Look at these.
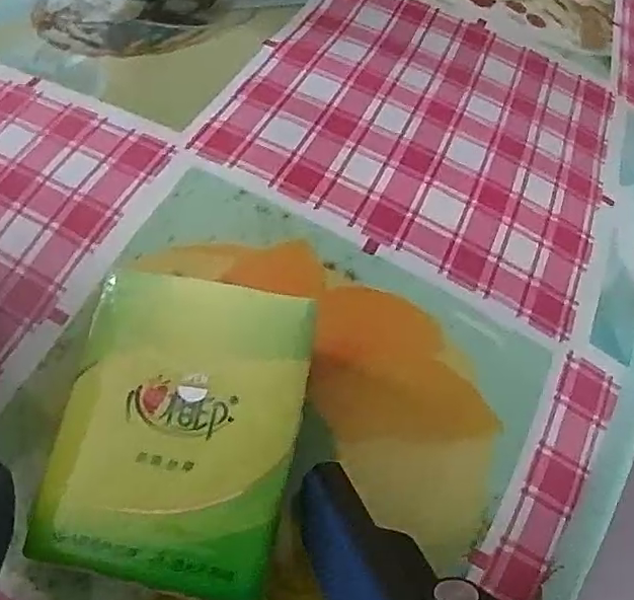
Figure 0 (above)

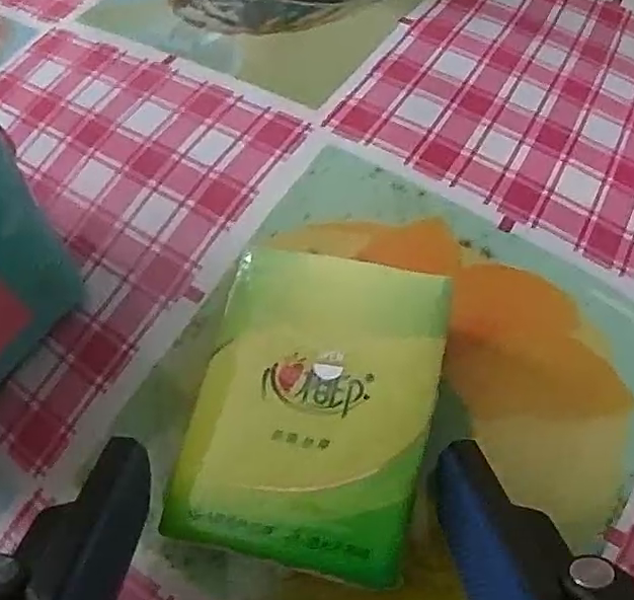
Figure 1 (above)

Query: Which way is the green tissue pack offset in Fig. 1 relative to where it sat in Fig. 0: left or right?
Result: right
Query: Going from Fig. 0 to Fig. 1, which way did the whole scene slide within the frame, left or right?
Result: right
